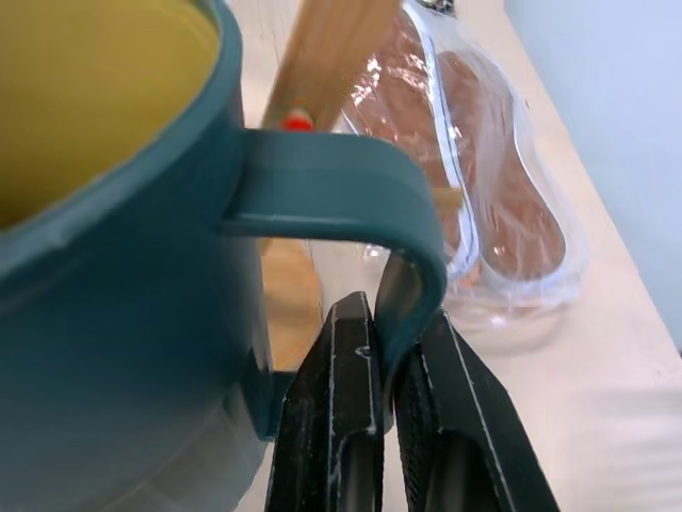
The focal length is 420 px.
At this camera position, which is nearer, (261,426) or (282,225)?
(282,225)

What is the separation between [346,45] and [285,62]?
16 mm

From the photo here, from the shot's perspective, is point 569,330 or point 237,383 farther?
point 569,330

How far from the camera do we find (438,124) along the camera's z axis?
277 mm

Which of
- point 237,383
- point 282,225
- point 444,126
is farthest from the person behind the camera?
point 444,126

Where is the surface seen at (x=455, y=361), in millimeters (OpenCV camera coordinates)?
(19, 17, 67)

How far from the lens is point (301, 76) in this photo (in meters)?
0.10

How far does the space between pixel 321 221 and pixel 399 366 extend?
1.28 inches

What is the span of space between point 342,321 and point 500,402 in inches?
1.17

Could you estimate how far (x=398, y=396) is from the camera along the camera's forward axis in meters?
0.07

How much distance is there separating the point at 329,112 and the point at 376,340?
67 millimetres

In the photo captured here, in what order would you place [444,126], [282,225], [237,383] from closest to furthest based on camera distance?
[282,225] → [237,383] → [444,126]

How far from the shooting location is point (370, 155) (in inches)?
2.47

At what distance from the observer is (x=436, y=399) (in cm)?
6.1

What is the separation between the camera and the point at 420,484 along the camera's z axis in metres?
0.07

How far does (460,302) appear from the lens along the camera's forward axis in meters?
0.31

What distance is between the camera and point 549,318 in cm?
33.7

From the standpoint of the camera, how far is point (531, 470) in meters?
0.06

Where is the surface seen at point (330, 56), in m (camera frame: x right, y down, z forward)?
(-0.001, -0.048, 0.100)

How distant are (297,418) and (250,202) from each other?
3.2 cm

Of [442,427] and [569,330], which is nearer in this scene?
[442,427]

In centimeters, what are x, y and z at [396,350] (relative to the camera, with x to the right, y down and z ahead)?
(1.0, 1.6, 7.0)
